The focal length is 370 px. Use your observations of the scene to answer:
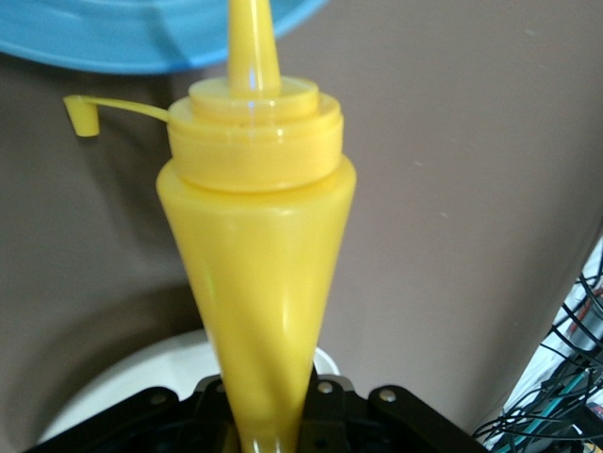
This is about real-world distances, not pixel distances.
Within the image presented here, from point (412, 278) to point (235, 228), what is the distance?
9.50 inches

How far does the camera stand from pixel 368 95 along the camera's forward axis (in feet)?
0.609

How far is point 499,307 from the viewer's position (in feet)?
1.243

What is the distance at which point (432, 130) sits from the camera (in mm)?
215

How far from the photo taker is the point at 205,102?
0.072 meters

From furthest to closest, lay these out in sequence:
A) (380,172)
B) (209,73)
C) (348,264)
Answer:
(348,264) > (380,172) > (209,73)

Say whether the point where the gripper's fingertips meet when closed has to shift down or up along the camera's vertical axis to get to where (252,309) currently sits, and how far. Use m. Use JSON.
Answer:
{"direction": "up", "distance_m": 0.042}

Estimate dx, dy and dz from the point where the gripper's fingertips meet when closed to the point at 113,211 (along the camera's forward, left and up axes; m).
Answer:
(0.001, 0.076, 0.067)

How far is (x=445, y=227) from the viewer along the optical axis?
26.9 centimetres

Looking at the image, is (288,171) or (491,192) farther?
(491,192)

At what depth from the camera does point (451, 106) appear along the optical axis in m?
0.212

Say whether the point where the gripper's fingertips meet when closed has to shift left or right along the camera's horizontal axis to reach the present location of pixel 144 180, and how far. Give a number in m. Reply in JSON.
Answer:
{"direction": "left", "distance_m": 0.061}

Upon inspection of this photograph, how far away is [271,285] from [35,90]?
0.121 meters

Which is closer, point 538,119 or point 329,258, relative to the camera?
point 329,258

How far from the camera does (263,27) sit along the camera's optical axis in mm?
71

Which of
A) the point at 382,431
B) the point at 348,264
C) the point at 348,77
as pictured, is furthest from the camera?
the point at 348,264

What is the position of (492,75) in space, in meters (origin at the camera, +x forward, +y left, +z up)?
(0.212, -0.110, 0.090)

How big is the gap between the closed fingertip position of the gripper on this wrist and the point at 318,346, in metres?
0.128

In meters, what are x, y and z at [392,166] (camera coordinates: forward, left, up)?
(0.217, -0.053, 0.037)

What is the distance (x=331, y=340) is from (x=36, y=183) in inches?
8.62

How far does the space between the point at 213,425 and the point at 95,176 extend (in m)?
0.114

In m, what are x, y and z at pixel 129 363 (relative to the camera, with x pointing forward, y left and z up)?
(0.191, 0.092, -0.071)

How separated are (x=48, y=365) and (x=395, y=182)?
0.219 m

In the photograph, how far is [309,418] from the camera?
0.098 meters

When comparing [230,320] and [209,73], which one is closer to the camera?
[230,320]

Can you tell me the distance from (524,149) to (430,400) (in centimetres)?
31.9

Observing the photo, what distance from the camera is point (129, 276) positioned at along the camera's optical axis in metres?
0.184
